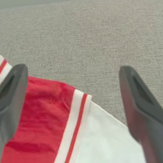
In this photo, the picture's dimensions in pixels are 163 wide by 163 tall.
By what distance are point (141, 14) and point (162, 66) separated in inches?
4.58

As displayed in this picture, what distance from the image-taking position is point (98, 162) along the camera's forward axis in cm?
20.9

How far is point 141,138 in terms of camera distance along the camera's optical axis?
0.08 metres

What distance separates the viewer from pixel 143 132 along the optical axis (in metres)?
0.08

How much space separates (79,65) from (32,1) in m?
0.44

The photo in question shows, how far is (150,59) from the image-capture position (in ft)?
0.92

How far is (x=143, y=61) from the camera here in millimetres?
278

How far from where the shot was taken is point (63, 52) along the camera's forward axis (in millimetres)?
305

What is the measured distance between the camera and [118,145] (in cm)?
21.6

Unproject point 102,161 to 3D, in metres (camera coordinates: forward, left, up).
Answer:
(0.209, -0.018, -0.067)

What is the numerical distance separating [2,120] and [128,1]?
364 millimetres

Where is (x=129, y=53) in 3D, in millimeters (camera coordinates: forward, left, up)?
(290, -59, 34)

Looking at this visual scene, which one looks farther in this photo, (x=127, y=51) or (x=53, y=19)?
(x=53, y=19)

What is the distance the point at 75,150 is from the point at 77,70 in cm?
9.8

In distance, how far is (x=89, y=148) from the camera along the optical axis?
21.6 centimetres

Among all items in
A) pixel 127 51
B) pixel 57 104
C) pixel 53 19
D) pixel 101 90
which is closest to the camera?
pixel 57 104

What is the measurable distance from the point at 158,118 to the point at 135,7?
322 millimetres

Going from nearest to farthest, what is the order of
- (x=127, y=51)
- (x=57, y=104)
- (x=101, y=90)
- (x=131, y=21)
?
(x=57, y=104) → (x=101, y=90) → (x=127, y=51) → (x=131, y=21)

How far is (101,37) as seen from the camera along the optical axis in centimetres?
31.9

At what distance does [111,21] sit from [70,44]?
0.08m

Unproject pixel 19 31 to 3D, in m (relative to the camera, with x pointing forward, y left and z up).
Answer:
(0.354, 0.097, 0.078)

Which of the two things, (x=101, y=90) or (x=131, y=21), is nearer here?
(x=101, y=90)

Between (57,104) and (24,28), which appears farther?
(24,28)
